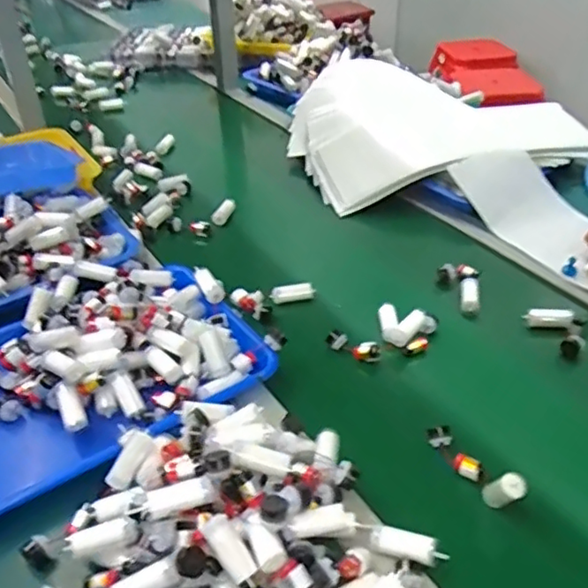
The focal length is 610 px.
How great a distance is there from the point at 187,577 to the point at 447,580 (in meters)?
0.27

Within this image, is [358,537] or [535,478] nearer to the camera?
[358,537]

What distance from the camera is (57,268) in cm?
78.2

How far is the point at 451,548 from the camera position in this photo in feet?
1.95

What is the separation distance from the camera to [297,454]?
529 mm

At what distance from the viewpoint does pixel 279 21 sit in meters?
1.57

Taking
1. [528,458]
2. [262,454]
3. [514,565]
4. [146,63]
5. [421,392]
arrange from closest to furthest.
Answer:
[262,454] < [514,565] < [528,458] < [421,392] < [146,63]

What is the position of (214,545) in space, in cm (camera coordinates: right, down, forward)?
(-5.6, 17.8, 43.2)

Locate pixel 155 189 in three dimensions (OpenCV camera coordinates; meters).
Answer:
(-0.239, -0.181, 1.054)

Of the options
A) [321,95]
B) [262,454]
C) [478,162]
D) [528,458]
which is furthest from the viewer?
[321,95]

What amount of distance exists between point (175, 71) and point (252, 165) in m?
0.36

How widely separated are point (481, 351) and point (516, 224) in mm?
282

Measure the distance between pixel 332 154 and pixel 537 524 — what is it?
682 mm

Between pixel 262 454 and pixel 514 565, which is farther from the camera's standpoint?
pixel 514 565

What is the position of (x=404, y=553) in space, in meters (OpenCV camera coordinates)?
(0.088, 0.205, 0.481)

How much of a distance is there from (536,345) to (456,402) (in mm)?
132

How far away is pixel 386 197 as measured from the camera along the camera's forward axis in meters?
0.98

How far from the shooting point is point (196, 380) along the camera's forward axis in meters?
0.64

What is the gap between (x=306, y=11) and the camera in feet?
5.34

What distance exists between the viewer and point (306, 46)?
4.627 feet

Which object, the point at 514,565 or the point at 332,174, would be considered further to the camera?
the point at 332,174

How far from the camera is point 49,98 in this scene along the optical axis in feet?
4.96

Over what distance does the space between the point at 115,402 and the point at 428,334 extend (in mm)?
363
